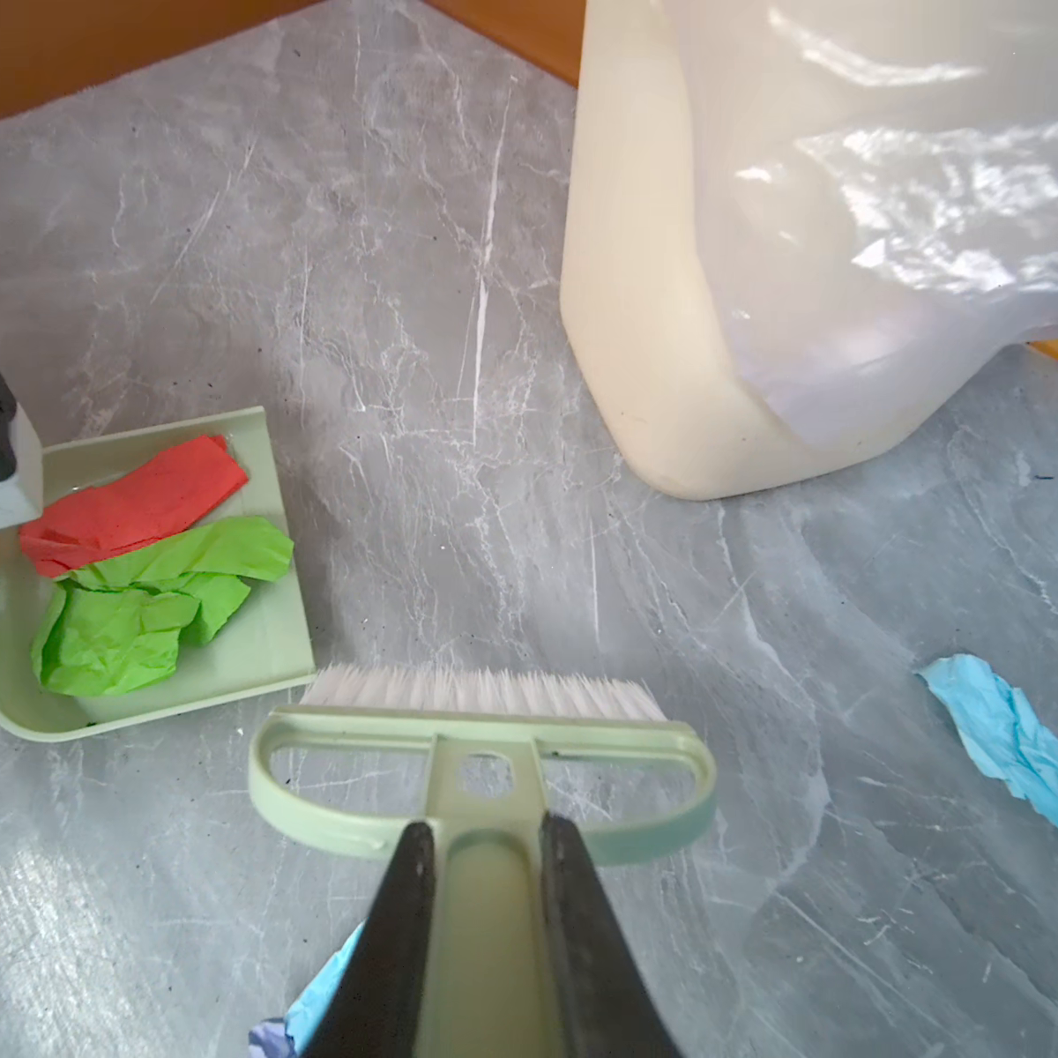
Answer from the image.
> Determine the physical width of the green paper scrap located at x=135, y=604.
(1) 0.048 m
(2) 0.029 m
1
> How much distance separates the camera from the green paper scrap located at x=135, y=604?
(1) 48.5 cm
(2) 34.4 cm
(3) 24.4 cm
3
